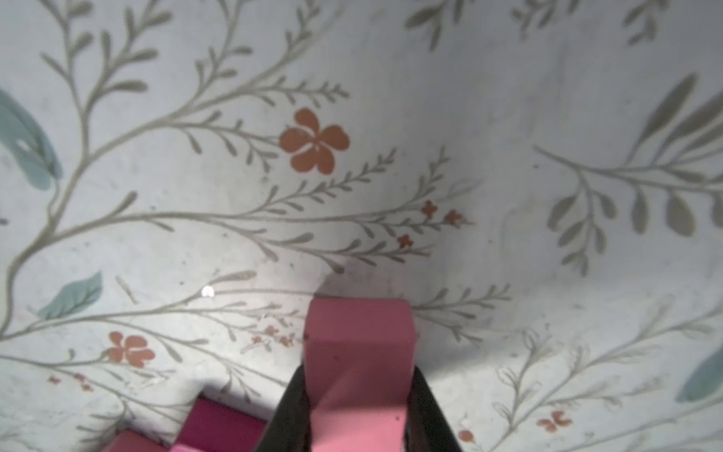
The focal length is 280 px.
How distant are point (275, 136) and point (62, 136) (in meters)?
0.05

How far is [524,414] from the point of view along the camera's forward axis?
0.11 m

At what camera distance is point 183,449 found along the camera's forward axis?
0.09m

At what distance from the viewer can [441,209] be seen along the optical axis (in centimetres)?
7.1

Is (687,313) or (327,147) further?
(687,313)

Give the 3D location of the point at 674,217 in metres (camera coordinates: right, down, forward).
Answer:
(0.081, -0.002, 0.072)

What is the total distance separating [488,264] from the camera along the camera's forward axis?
0.08 metres

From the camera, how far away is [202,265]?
7.9 cm

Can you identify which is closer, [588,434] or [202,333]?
[202,333]

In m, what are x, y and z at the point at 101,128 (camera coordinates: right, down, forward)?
(-0.059, -0.021, 0.063)

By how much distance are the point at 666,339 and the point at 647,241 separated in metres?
0.04

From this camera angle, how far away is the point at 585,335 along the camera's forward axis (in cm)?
8.9

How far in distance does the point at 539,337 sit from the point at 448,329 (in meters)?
0.03

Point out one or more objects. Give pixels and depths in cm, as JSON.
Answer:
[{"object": "small pale-pink matte block", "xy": [359, 337], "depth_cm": 6.9}]

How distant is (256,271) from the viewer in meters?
0.08

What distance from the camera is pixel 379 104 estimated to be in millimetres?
61

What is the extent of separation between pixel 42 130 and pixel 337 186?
6.8cm

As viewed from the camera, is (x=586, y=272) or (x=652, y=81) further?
(x=586, y=272)
